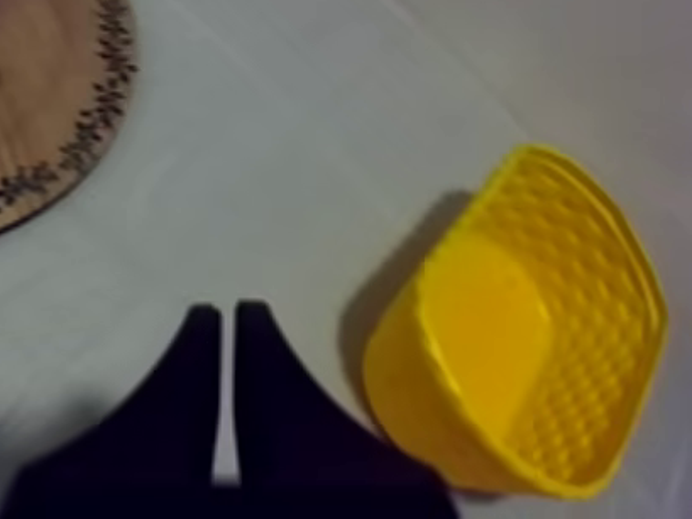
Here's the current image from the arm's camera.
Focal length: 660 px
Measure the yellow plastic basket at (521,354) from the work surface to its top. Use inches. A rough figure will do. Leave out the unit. 4
